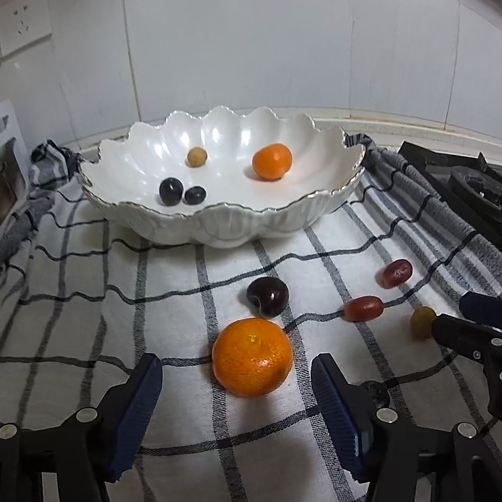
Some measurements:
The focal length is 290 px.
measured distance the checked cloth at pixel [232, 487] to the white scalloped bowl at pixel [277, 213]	17 centimetres
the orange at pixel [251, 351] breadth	4 centimetres
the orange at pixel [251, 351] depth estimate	15 centimetres
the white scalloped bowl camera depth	19 centimetres
